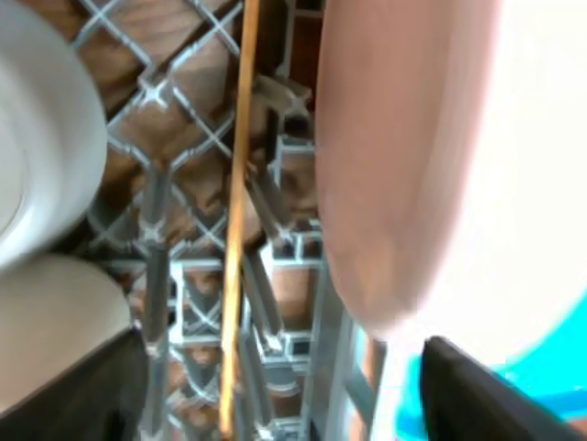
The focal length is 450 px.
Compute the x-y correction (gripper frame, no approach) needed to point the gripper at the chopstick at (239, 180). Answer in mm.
Shift 24 mm to the left and 27 mm down.

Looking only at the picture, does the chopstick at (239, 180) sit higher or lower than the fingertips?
In the picture, the chopstick at (239, 180) appears higher than the fingertips.

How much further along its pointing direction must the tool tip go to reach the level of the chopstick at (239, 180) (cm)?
It's 14.7 cm.

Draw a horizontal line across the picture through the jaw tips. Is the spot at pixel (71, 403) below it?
Yes.

